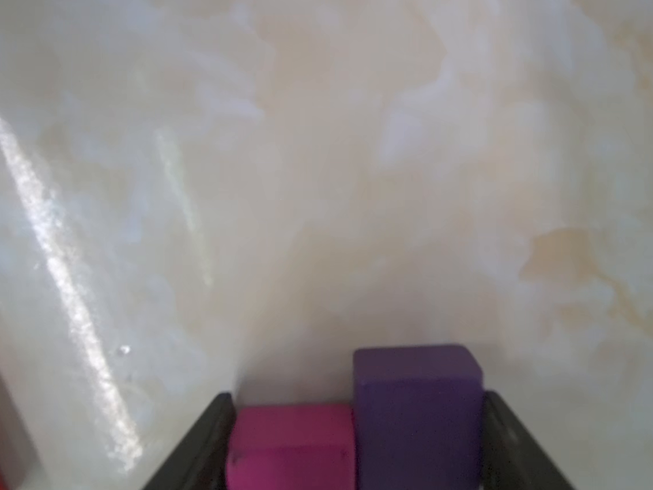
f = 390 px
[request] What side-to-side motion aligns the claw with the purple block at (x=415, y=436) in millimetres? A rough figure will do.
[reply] Should be 13 mm to the right.
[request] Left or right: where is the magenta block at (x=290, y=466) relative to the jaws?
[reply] Left, I think.
